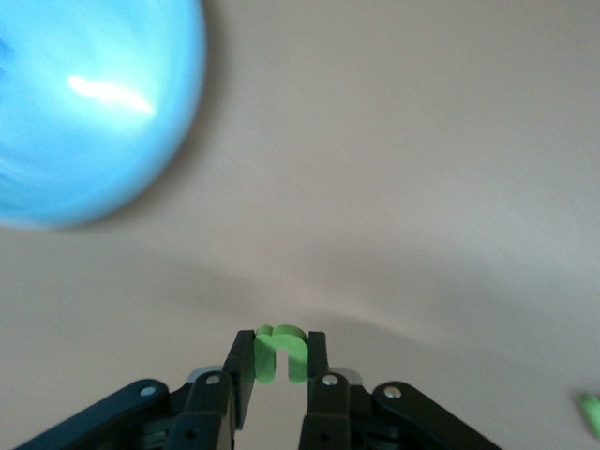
Of the green letter at 266,356 and the spot at pixel 564,220, the more distant from the viewpoint is the spot at pixel 564,220.
The camera is separated from the spot at pixel 562,263 by 0.21 m.
Relative to the camera, the spot at pixel 584,267 sits at a depth of 0.21 m.
Judging by eye, the spot at pixel 410,31 is 0.21 m from the camera.
The scene depth at the spot at pixel 54,268 is 0.23 m.
The distance from the spot at pixel 584,267 to the green letter at 266,356 is 0.20 m.
The real-world distance between the spot at pixel 564,220 and the spot at pixel 54,268 is approximately 0.31 m.
